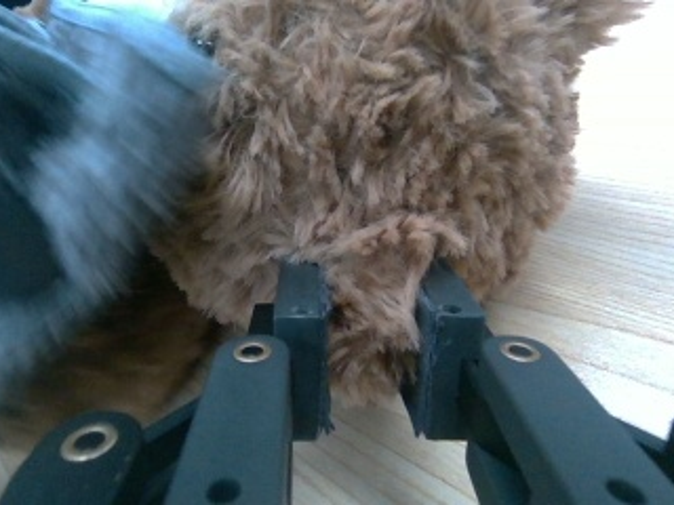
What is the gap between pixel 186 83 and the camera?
0.079 meters

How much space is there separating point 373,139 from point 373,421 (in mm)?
85

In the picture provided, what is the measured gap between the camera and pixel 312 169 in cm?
8.2

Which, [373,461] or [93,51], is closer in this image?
[93,51]

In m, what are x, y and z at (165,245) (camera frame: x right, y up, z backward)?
(-0.035, 0.002, -0.093)

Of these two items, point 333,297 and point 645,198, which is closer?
point 333,297

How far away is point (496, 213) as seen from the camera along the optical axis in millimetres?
91

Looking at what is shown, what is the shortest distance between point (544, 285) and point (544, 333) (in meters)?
0.017

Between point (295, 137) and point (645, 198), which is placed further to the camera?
point (645, 198)

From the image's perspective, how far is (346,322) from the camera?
83 mm

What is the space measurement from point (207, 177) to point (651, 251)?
0.126 m

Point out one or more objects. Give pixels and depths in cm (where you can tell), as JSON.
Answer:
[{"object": "teddy bear", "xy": [380, 137], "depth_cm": 8.0}, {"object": "garment", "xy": [3, 211]}]

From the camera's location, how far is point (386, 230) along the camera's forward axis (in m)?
0.082

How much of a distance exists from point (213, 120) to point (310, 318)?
41 mm

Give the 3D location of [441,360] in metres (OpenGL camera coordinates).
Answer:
(0.017, -0.018, -0.075)

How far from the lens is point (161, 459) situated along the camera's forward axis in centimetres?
5.9

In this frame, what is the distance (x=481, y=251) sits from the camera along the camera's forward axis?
3.64 inches

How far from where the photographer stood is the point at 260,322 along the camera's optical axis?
0.080m
